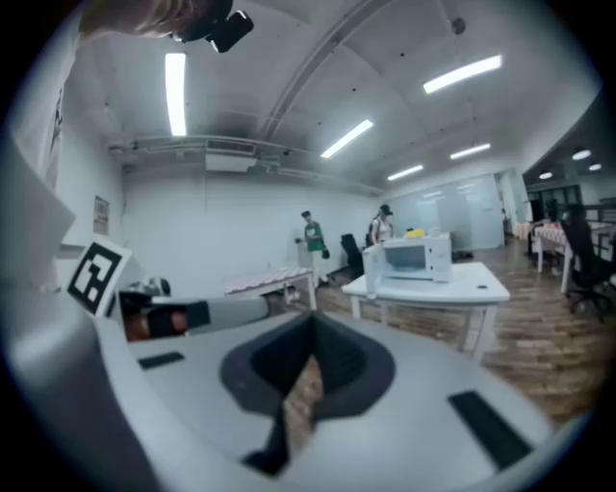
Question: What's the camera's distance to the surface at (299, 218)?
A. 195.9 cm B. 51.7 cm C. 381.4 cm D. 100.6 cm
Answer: C. 381.4 cm

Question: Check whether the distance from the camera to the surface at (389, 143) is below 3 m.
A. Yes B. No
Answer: B. No

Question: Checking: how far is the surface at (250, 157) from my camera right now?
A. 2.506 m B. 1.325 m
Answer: A. 2.506 m

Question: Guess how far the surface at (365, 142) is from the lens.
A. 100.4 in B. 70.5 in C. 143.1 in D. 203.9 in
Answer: C. 143.1 in

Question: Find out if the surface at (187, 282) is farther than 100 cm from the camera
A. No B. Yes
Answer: B. Yes

